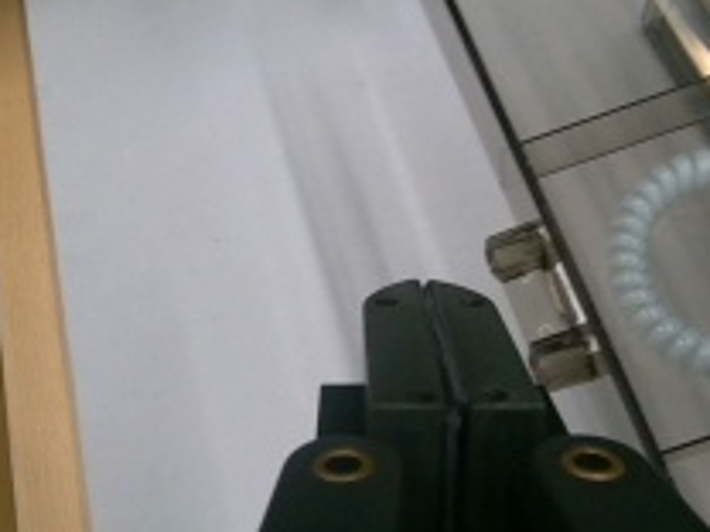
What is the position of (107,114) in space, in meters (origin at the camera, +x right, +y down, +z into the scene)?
(-0.091, -0.056, 0.277)

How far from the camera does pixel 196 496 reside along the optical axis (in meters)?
0.215

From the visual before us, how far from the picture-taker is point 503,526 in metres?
0.078

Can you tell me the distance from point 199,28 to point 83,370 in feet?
0.458

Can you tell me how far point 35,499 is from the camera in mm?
236

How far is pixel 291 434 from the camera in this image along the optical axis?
22.0cm

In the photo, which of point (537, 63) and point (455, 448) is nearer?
point (455, 448)

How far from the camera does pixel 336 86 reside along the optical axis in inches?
10.78

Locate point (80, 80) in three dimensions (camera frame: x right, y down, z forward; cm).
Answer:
(-10.4, -7.1, 28.5)

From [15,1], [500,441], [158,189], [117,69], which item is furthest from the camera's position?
[15,1]

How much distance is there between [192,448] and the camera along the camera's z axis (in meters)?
0.221

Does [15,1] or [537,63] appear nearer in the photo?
[537,63]

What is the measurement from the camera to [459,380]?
8.2cm

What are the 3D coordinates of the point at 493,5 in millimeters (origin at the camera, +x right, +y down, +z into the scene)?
(53, -99, 285)

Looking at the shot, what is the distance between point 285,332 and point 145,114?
103 mm

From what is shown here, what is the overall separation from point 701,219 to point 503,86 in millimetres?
82

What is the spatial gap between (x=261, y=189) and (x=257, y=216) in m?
0.011

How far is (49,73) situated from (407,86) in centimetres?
13.8

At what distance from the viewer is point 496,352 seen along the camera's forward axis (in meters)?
0.088

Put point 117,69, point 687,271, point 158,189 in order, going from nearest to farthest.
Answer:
1. point 687,271
2. point 158,189
3. point 117,69

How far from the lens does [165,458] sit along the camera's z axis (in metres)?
0.221

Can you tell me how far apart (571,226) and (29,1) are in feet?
0.763

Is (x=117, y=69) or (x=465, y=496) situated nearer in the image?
(x=465, y=496)
